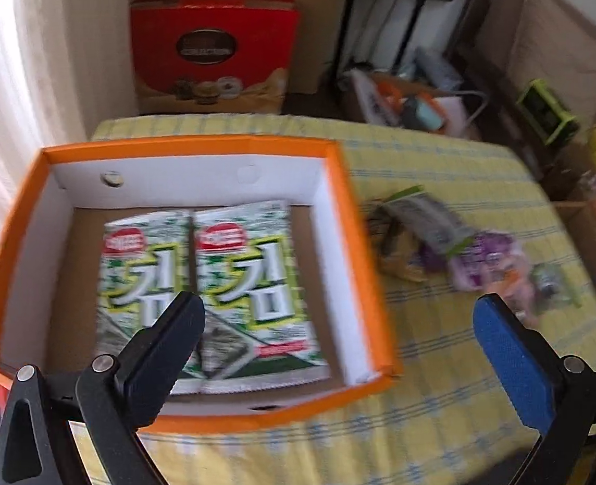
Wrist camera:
Query: Is point (108,17) located more distant from the camera compared to point (420,468)? Answer yes or no.
Result: yes
Query: How far away does point (509,331) sit from the point where this was shot in cm?
Result: 7.5 centimeters
Query: Need to know the nearer one: point (89,34) or point (561,140).
Result: point (89,34)
Query: Give the depth of point (338,321) relative to the camera. Use cm.
Result: 21.5 centimeters
Query: Is the camera more than 29 centimeters away from point (254,7)? Answer yes or no.
Result: yes
